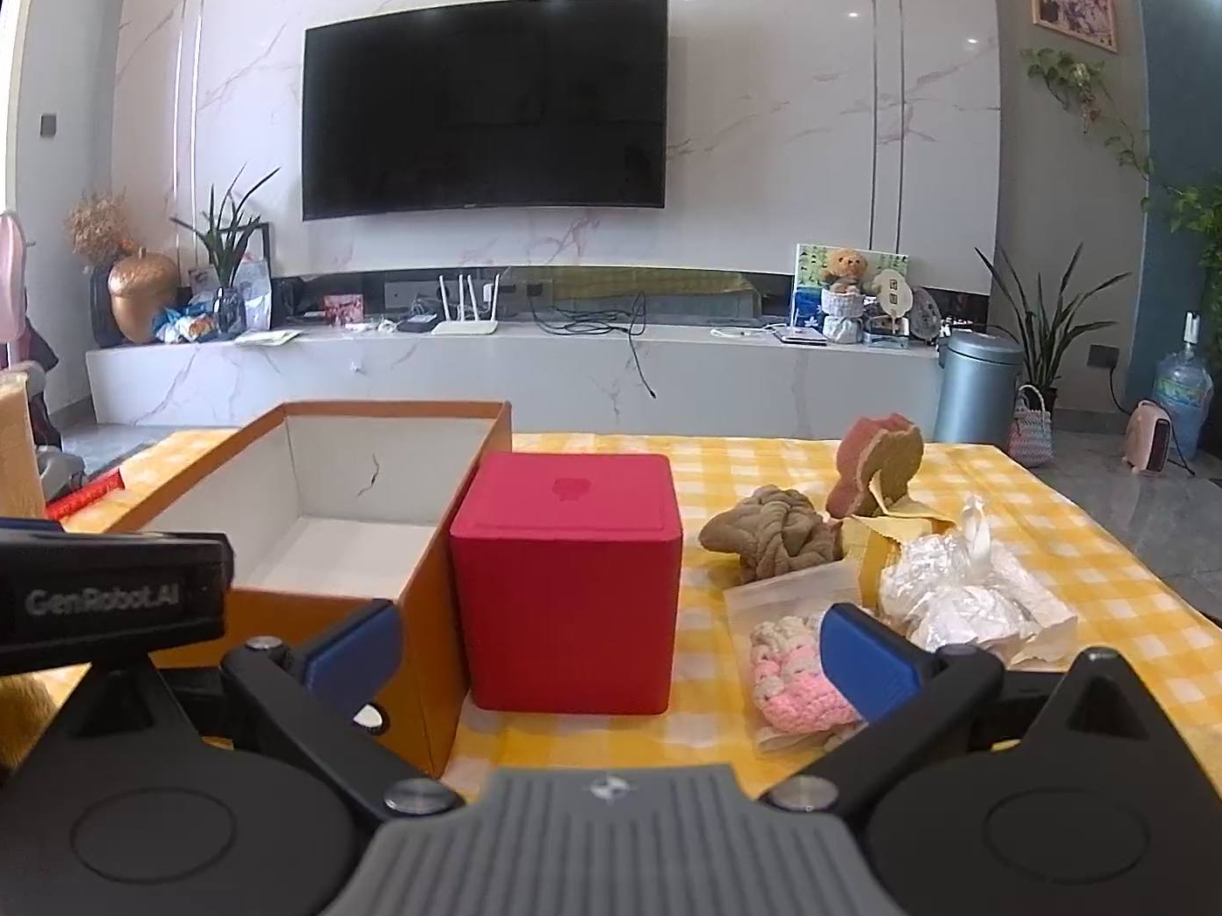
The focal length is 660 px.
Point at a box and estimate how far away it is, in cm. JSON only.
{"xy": [568, 547], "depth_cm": 29.7}
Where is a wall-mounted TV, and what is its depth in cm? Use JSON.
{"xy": [538, 101], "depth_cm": 167.5}
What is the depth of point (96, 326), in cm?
186.5
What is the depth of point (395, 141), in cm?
173.0
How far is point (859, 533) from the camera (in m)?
0.436
